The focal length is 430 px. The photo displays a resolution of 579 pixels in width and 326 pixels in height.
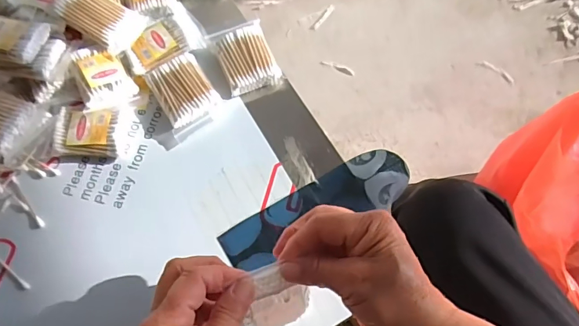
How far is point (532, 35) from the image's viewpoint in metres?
1.022

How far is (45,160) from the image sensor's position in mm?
458

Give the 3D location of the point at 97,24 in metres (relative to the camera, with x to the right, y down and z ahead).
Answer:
(-0.214, -0.155, 0.485)

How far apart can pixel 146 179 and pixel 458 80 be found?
0.785m

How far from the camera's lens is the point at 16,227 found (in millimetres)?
435

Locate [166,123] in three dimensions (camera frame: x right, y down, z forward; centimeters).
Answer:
(-13.3, -4.3, 46.9)

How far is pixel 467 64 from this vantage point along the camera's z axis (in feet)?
3.293

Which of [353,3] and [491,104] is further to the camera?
[353,3]

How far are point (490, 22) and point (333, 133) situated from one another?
0.478 meters

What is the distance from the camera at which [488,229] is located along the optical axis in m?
0.373

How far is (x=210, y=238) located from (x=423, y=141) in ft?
2.119

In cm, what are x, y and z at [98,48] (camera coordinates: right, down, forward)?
(-21.6, -12.9, 49.0)

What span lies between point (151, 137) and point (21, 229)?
0.155m

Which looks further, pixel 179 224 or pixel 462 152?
pixel 462 152

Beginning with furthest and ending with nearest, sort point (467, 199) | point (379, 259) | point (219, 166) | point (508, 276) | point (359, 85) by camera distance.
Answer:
point (359, 85), point (219, 166), point (467, 199), point (508, 276), point (379, 259)

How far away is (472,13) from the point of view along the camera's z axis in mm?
1060

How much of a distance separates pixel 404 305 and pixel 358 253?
0.044m

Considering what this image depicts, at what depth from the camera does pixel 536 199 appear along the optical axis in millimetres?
618

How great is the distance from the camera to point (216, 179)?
44.4 centimetres

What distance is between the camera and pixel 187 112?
18.02 inches

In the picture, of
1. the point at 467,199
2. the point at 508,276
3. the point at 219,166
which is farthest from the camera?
the point at 219,166

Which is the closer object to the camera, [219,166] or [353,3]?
[219,166]
